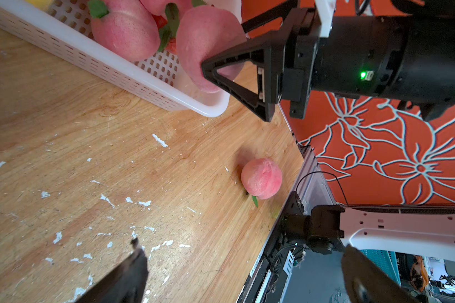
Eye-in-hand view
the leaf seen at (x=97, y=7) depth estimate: 7.9 in
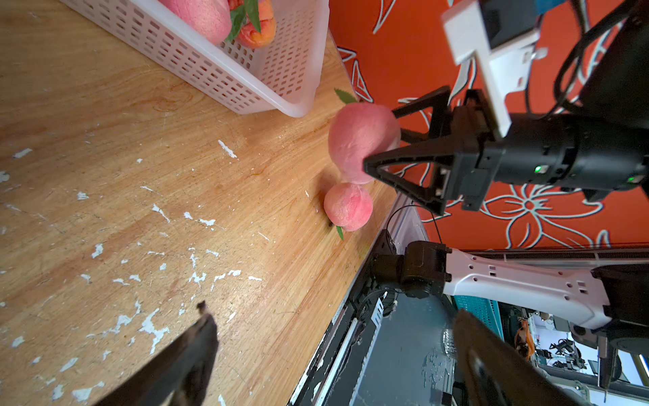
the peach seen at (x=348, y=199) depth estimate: 14.2 in
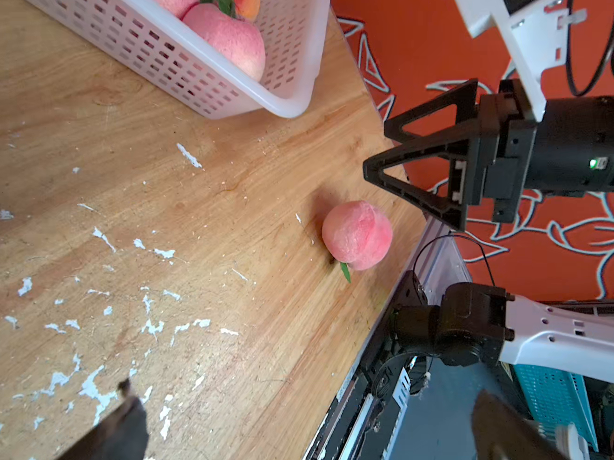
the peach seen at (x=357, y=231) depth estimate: 13.7 in
